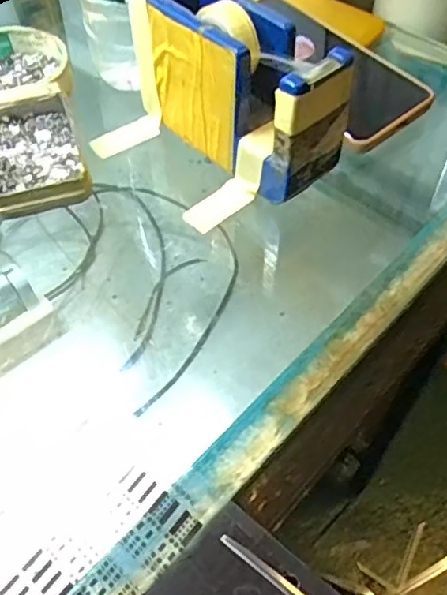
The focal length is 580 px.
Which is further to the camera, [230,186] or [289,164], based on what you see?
[230,186]

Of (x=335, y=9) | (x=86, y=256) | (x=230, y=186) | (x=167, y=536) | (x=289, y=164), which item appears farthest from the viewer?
(x=86, y=256)

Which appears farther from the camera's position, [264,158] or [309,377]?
[264,158]

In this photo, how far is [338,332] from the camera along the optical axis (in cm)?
29.3

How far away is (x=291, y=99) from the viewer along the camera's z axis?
0.925 ft

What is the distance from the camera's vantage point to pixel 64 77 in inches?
15.55

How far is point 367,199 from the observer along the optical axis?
0.57 meters

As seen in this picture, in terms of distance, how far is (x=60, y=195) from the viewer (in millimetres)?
334

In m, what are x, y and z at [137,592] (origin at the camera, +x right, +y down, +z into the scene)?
(-0.031, 0.107, 0.204)

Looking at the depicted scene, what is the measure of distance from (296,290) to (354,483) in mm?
623

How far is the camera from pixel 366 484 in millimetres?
1014

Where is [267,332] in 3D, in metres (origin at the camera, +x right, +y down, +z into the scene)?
(0.037, 0.030, 0.488)

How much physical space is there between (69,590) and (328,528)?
83.7cm

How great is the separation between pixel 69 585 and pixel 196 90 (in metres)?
0.26

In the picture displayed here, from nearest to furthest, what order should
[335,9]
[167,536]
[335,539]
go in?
[167,536] < [335,9] < [335,539]

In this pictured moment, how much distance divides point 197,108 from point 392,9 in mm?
226

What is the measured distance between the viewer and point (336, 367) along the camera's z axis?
0.28 metres

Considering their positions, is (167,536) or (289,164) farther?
(289,164)

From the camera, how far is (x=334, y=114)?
312mm

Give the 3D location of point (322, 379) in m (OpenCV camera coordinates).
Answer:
(0.048, 0.040, 0.276)

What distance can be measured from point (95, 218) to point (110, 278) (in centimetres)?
7.8

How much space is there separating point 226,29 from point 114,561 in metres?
0.26

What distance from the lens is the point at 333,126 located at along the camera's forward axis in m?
0.32
